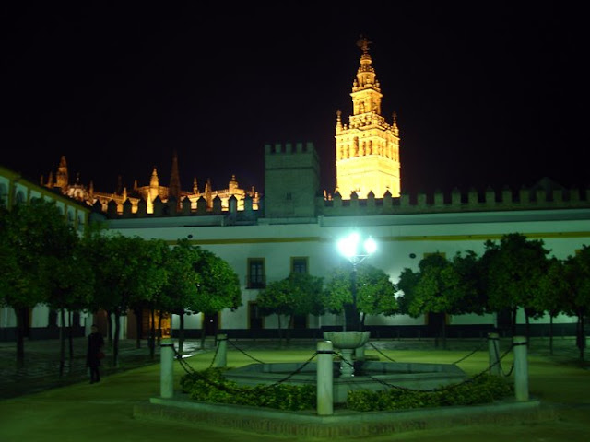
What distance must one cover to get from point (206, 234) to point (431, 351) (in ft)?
55.5

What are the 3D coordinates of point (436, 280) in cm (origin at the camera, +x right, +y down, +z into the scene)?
(598, 251, 2986)

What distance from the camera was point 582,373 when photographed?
1716cm

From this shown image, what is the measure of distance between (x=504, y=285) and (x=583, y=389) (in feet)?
42.1

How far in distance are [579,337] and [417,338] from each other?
14.4m

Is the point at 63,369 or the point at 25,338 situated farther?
the point at 25,338

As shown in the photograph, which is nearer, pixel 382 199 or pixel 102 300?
pixel 102 300

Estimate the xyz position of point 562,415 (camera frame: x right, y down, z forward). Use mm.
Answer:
(3979, 2897, 10492)

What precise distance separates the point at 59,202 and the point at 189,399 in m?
28.9

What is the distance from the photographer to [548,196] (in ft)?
148

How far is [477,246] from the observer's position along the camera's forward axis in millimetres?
37812

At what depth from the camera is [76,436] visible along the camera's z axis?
29.7 feet

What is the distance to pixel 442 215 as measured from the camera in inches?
1570

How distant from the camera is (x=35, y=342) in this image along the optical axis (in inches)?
1298

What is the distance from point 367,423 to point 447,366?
5201 millimetres

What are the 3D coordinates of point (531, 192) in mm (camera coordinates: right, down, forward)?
(14975, -1781, 44719)

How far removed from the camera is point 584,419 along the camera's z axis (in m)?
10.2

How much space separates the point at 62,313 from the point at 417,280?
63.5 feet

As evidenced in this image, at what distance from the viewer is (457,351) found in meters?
26.4

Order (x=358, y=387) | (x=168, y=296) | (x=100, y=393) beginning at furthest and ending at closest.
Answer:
(x=168, y=296), (x=100, y=393), (x=358, y=387)

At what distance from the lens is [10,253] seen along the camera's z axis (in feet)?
56.0

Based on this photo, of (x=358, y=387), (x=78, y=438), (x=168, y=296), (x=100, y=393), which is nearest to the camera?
(x=78, y=438)

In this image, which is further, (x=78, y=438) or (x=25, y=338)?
(x=25, y=338)
